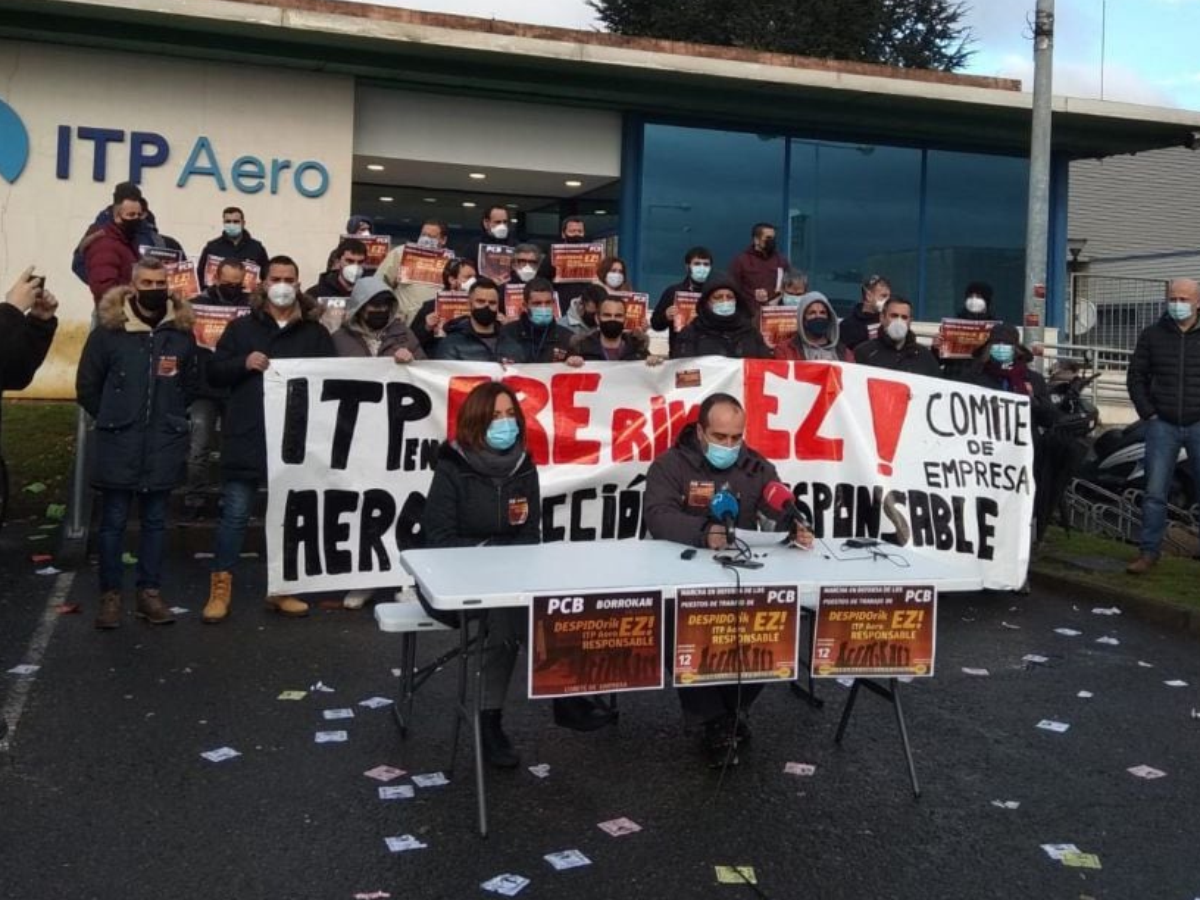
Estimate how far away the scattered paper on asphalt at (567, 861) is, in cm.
401.2
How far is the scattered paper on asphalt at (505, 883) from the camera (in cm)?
381.8
